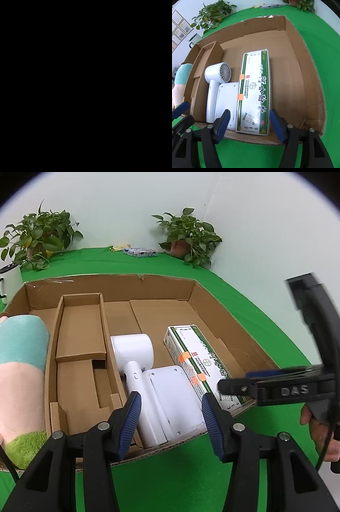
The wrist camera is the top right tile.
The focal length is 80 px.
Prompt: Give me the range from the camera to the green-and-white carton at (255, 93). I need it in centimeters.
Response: Close to 13.7 centimeters.

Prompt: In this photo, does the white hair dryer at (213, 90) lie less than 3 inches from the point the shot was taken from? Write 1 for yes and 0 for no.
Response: 0

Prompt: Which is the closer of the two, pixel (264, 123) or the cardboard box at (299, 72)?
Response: I'd say pixel (264, 123).

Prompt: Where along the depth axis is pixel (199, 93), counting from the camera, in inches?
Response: About 6.1 inches.

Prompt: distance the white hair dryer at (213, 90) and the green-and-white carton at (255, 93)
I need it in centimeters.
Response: About 9.7 centimeters.

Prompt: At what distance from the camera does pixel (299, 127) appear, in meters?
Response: It's roughly 0.124 meters from the lens.

